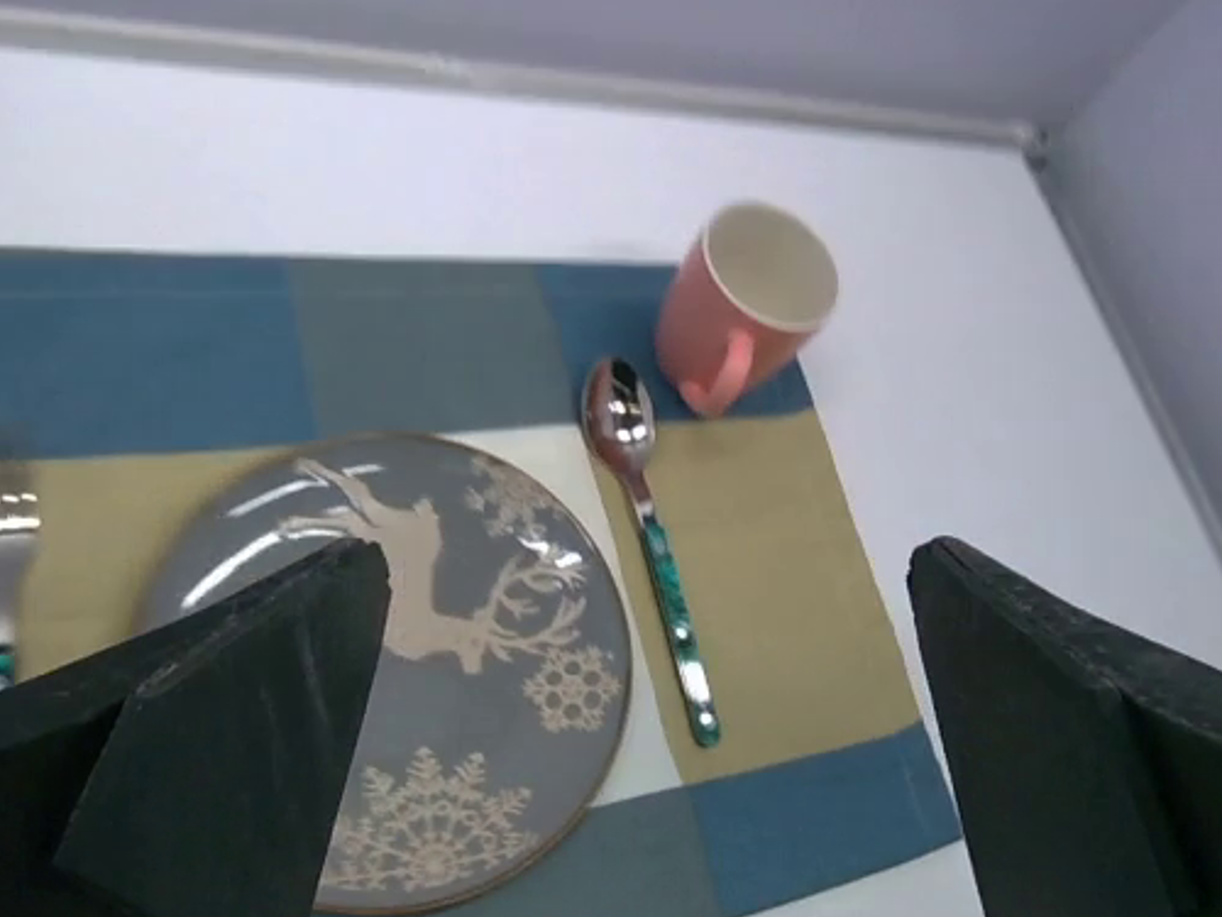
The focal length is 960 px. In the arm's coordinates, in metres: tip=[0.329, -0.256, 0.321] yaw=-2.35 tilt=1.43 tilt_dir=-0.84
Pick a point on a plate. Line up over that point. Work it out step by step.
Plate: pixel (502, 678)
Going straight down, the gripper lands at: (396, 839)
Error right in the image: about 0.038 m
Error up in the image: about 0.073 m
Image right, in the arm's axes = (cos(yaw), sin(yaw)) = (cos(-2.35), sin(-2.35)) = (-0.703, -0.711)
Image up, in the arm's axes = (-sin(yaw), cos(yaw)) = (0.711, -0.703)
Move = error right * image right + error up * image up = 0.038 * (-0.703, -0.711) + 0.073 * (0.711, -0.703) = (0.025, -0.078) m
New position = tip + move = (0.329, -0.256) + (0.025, -0.078) = (0.354, -0.334) m
Length of the move = sqrt(0.025^2 + (-0.078)^2) = 0.082 m
Lined up before the move (within 0.02 m)? 0.082 >= 0.02, so no
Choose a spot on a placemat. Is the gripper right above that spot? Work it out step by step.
Placemat: pixel (155, 372)
Going straight down, the gripper lands at: (396, 839)
Error right in the image: about -0.139 m
Error up in the image: about 0.200 m
Image right, in the arm's axes = (cos(yaw), sin(yaw)) = (cos(-2.35), sin(-2.35)) = (-0.703, -0.711)
Image up, in the arm's axes = (-sin(yaw), cos(yaw)) = (0.711, -0.703)
Move = error right * image right + error up * image up = -0.139 * (-0.703, -0.711) + 0.200 * (0.711, -0.703) = (0.240, -0.042) m
New position = tip + move = (0.329, -0.256) + (0.240, -0.042) = (0.569, -0.298) m
Length of the move = sqrt(0.240^2 + (-0.042)^2) = 0.244 m
Lined up (within 0.02 m)? 0.244 >= 0.02, so no
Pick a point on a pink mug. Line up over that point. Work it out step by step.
Pink mug: pixel (741, 336)
Going straight down, the gripper lands at: (396, 839)
Error right in the image: about 0.127 m
Error up in the image: about 0.234 m
Image right, in the arm's axes = (cos(yaw), sin(yaw)) = (cos(-2.35), sin(-2.35)) = (-0.703, -0.711)
Image up, in the arm's axes = (-sin(yaw), cos(yaw)) = (0.711, -0.703)
Move = error right * image right + error up * image up = 0.127 * (-0.703, -0.711) + 0.234 * (0.711, -0.703) = (0.077, -0.255) m
New position = tip + move = (0.329, -0.256) + (0.077, -0.255) = (0.406, -0.511) m
Length of the move = sqrt(0.077^2 + (-0.255)^2) = 0.266 m
Lined up before the move (within 0.02 m)? 0.266 >= 0.02, so no
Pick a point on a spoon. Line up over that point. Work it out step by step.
Spoon: pixel (617, 404)
Going straight down, the gripper lands at: (396, 839)
Error right in the image: about 0.083 m
Error up in the image: about 0.222 m
Image right, in the arm's axes = (cos(yaw), sin(yaw)) = (cos(-2.35), sin(-2.35)) = (-0.703, -0.711)
Image up, in the arm's axes = (-sin(yaw), cos(yaw)) = (0.711, -0.703)
Move = error right * image right + error up * image up = 0.083 * (-0.703, -0.711) + 0.222 * (0.711, -0.703) = (0.099, -0.215) m
New position = tip + move = (0.329, -0.256) + (0.099, -0.215) = (0.428, -0.471) m
Length of the move = sqrt(0.099^2 + (-0.215)^2) = 0.237 m
Lined up before the move (within 0.02 m)? 0.237 >= 0.02, so no
